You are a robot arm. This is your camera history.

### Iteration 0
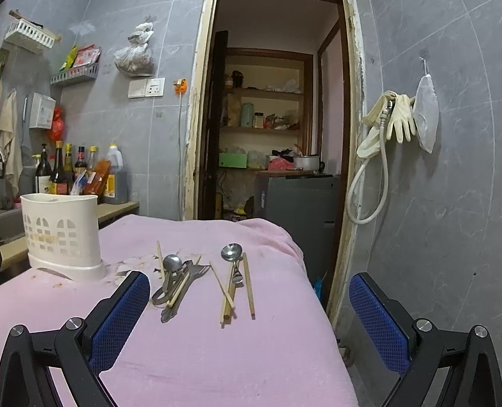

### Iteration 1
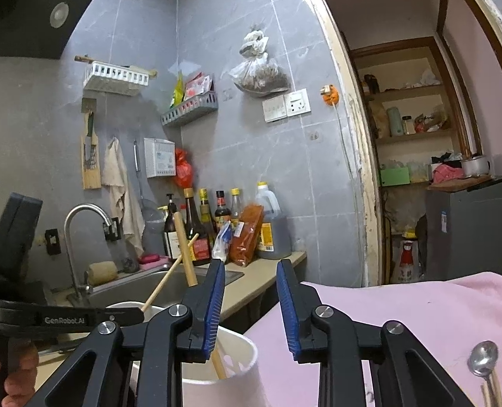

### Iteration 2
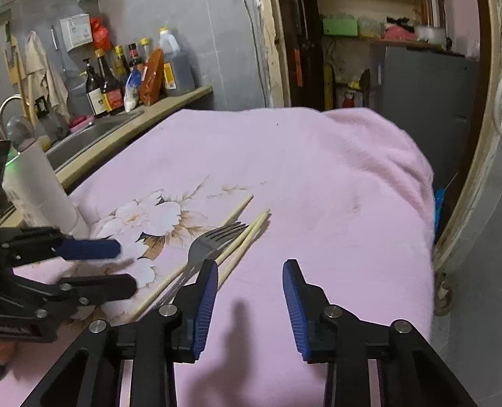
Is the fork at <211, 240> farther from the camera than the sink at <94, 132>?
No
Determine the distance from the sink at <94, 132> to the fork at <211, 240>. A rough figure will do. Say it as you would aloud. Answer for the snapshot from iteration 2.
Eighty-two centimetres
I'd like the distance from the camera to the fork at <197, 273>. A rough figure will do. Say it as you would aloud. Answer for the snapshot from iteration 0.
Thirty-eight centimetres
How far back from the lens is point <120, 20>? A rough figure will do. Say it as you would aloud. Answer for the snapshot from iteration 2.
Sixty-seven centimetres
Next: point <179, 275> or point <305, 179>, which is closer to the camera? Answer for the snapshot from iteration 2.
Point <179, 275>
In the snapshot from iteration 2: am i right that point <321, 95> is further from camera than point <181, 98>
Yes
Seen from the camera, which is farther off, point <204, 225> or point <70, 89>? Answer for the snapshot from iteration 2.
Point <70, 89>
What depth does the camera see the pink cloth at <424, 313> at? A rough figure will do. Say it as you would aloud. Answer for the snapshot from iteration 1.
Twenty-seven centimetres
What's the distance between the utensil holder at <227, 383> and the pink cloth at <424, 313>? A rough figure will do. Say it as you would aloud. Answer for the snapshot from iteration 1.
Thirty-three centimetres
